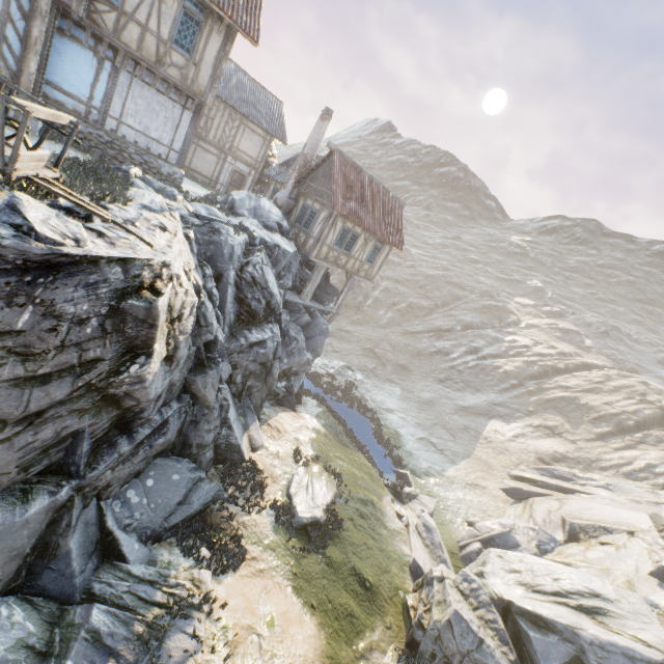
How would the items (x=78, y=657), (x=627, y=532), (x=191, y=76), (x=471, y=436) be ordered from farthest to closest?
(x=471, y=436) > (x=627, y=532) > (x=191, y=76) > (x=78, y=657)

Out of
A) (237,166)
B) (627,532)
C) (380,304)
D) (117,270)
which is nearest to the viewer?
(117,270)

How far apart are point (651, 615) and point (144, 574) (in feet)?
57.1

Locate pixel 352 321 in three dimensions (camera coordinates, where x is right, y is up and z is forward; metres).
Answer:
(2.57, 1.38, 42.09)

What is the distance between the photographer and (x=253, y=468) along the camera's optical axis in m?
13.1

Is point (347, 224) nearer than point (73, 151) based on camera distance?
No

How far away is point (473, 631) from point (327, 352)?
84.7 ft

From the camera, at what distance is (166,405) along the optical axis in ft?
30.1

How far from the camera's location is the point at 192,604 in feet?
26.0

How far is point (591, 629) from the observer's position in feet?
36.5

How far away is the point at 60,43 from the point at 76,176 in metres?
7.36

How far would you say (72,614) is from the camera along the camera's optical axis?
21.5 feet

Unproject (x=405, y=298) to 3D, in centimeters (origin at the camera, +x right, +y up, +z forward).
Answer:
(1095, 505, 4969)

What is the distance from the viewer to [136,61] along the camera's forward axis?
42.1 ft

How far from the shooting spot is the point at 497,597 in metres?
12.5

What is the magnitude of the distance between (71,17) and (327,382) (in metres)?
25.2

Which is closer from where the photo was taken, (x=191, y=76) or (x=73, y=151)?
(x=73, y=151)

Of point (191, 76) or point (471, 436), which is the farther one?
point (471, 436)

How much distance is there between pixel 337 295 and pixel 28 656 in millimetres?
21458

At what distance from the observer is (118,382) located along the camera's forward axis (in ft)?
21.0

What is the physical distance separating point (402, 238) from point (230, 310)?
15.6 metres

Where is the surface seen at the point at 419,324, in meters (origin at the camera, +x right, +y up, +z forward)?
(11.92, 1.06, 45.12)

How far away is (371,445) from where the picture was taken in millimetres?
23672
